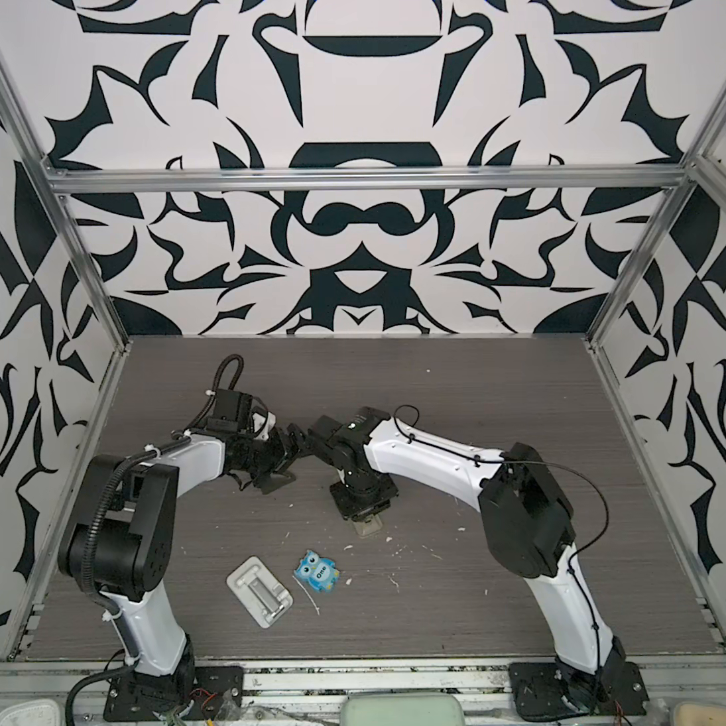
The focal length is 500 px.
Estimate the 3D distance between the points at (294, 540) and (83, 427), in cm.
56.7
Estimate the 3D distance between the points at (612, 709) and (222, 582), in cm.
62.4
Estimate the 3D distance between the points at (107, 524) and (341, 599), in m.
0.467
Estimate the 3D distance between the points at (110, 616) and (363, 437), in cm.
35.3
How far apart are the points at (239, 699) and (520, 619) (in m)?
0.456
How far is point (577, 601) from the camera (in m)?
0.600
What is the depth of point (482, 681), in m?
0.767
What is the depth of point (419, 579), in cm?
86.6
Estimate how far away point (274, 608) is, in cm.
80.9
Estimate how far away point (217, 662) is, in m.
0.788
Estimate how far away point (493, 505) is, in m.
0.524
